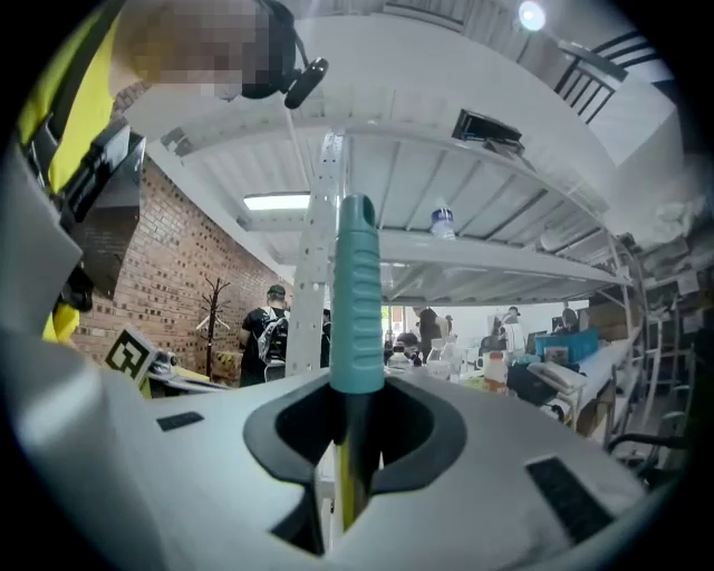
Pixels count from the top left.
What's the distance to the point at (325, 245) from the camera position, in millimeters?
266 millimeters.
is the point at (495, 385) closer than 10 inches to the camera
no
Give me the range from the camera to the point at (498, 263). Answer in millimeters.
I'd say 282 millimeters.
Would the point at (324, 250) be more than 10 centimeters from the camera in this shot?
yes
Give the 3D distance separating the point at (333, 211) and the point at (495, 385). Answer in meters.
Around 0.585 meters, point to point.
